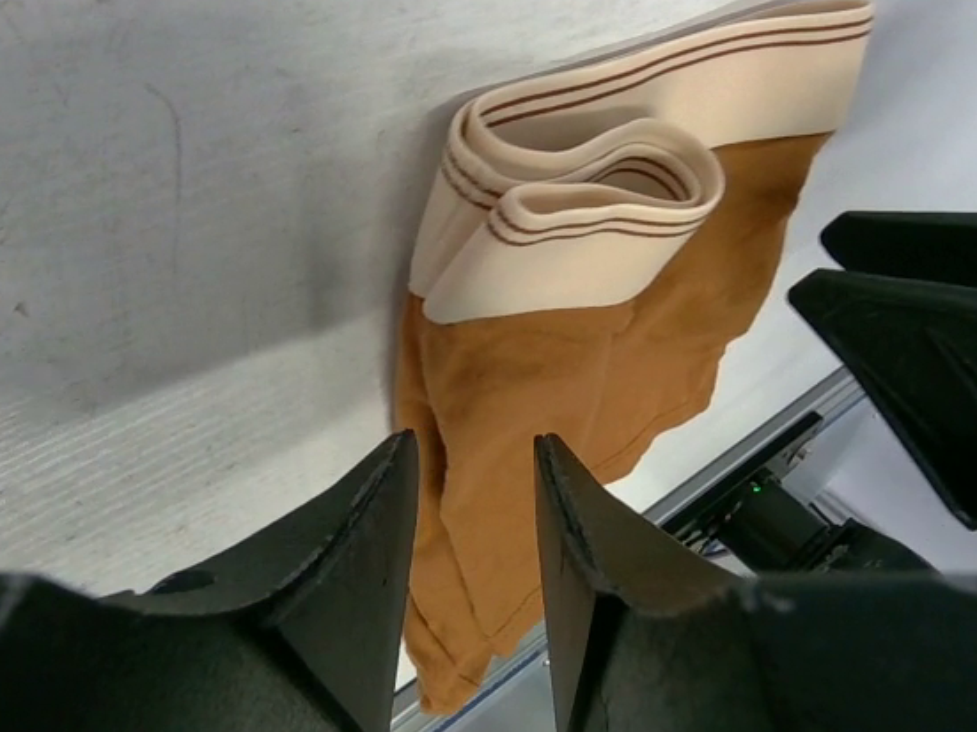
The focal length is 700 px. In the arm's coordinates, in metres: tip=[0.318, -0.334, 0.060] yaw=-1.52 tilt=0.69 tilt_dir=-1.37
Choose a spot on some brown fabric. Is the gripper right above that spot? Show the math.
Brown fabric: at (515, 390)
Spot straight below the gripper: (370, 334)
Error right in the image: about 0.028 m
Error up in the image: about -0.019 m
Image right, in the arm's axes = (cos(yaw), sin(yaw)) = (cos(-1.52), sin(-1.52)) = (0.051, -0.999)
Image up, in the arm's axes = (-sin(yaw), cos(yaw)) = (0.999, 0.051)
Move = error right * image right + error up * image up = 0.028 * (0.051, -0.999) + (-0.019) * (0.999, 0.051) = (-0.018, -0.029) m
New position = tip + move = (0.318, -0.334) + (-0.018, -0.029) = (0.300, -0.363) m
Length of the move = sqrt((-0.018)^2 + (-0.029)^2) = 0.034 m
Lined up (within 0.02 m)? 0.034 >= 0.02, so no
